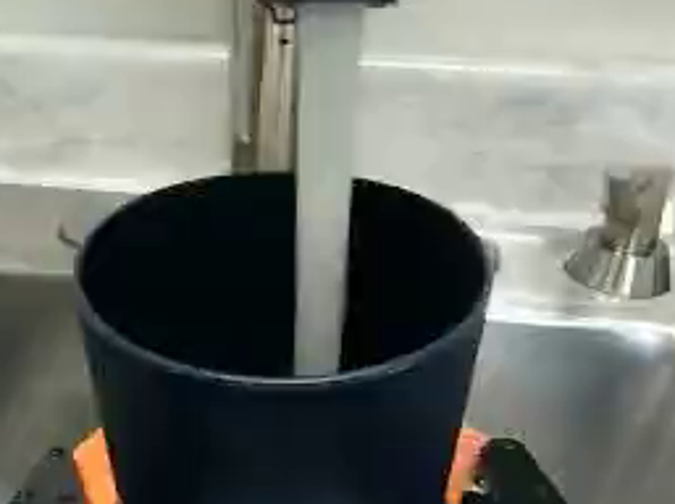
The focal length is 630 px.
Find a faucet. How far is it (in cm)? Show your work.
Position in the image: (623, 261)
Edge pixels: (610, 296), (651, 168)
Span in pixels = sqrt((651 - 610)^2 + (296 - 168)^2) = 134 px
True span: about 6.6 cm
Distance from the camera = focal length * true span / span in pixels = 630 * 6.6 / 134 = 31.0 cm
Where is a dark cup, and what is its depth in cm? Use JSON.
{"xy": [195, 255], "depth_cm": 14.1}
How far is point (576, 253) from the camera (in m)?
0.349
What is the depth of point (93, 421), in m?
0.386
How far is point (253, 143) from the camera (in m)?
0.319
